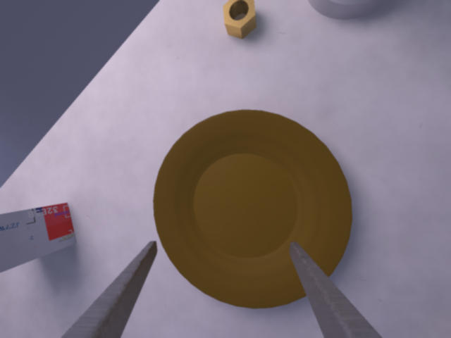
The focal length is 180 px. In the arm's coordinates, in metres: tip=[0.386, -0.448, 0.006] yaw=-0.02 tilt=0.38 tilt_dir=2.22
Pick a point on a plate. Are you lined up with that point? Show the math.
Plate: at (251, 207)
Spot straight below the gripper: (244, 209)
Error right in the picture: about 0.006 m
Error up in the picture: about 0.003 m
Picture right, in the arm's axes = (cos(yaw), sin(yaw)) = (cos(-0.02), sin(-0.02)) = (1.000, -0.020)
Picture up, in the arm's axes = (-sin(yaw), cos(yaw)) = (0.020, 1.000)
Move = error right * picture right + error up * picture up = 0.006 * (1.000, -0.020) + 0.003 * (0.020, 1.000) = (0.006, 0.003) m
New position = tip + move = (0.386, -0.448) + (0.006, 0.003) = (0.392, -0.445) m
Length of the move = sqrt(0.006^2 + 0.003^2) = 0.007 m
Lined up (within 0.02 m)? 0.007 < 0.02, so yes
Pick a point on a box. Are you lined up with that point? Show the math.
Box: at (34, 234)
Spot straight below the gripper: (244, 209)
Error right in the picture: about -0.250 m
Error up in the picture: about -0.037 m
Picture right, in the arm's axes = (cos(yaw), sin(yaw)) = (cos(-0.02), sin(-0.02)) = (1.000, -0.020)
Picture up, in the arm's axes = (-sin(yaw), cos(yaw)) = (0.020, 1.000)
Move = error right * picture right + error up * picture up = -0.250 * (1.000, -0.020) + (-0.037) * (0.020, 1.000) = (-0.251, -0.032) m
New position = tip + move = (0.386, -0.448) + (-0.251, -0.032) = (0.135, -0.480) m
Length of the move = sqrt((-0.251)^2 + (-0.032)^2) = 0.253 m
Lined up (within 0.02 m)? 0.253 >= 0.02, so no
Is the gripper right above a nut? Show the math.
Nut: at (241, 25)
Spot straight below the gripper: (244, 209)
Error right in the picture: about -0.004 m
Error up in the picture: about 0.191 m
Picture right, in the arm's axes = (cos(yaw), sin(yaw)) = (cos(-0.02), sin(-0.02)) = (1.000, -0.020)
Picture up, in the arm's axes = (-sin(yaw), cos(yaw)) = (0.020, 1.000)
Move = error right * picture right + error up * picture up = -0.004 * (1.000, -0.020) + 0.191 * (0.020, 1.000) = (0.000, 0.191) m
New position = tip + move = (0.386, -0.448) + (0.000, 0.191) = (0.386, -0.257) m
Length of the move = sqrt(0.000^2 + 0.191^2) = 0.191 m
Lined up (within 0.02 m)? 0.191 >= 0.02, so no
